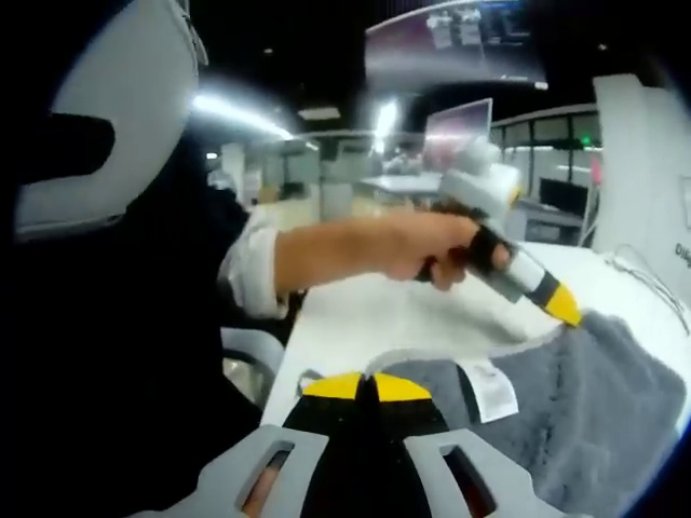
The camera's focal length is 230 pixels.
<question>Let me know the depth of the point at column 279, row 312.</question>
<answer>9.7 inches</answer>
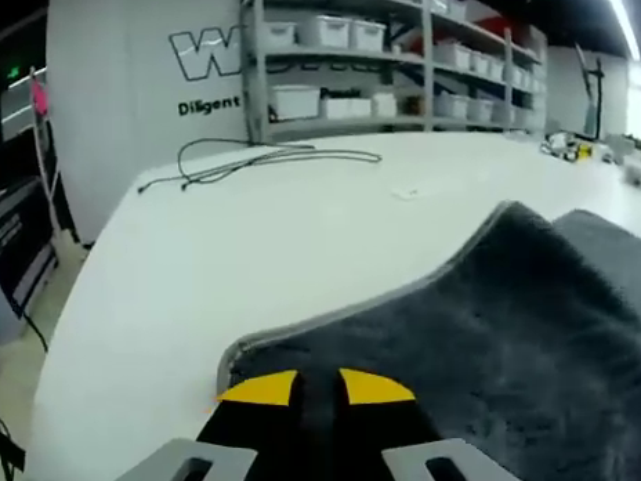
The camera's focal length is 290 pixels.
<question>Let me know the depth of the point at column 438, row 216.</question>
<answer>13.1 inches</answer>
